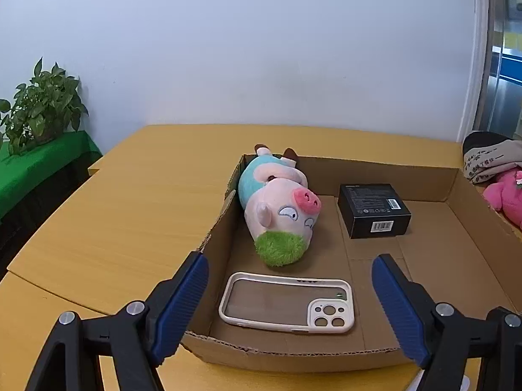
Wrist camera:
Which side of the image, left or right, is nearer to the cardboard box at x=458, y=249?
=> right
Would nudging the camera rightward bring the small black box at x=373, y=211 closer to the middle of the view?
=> yes
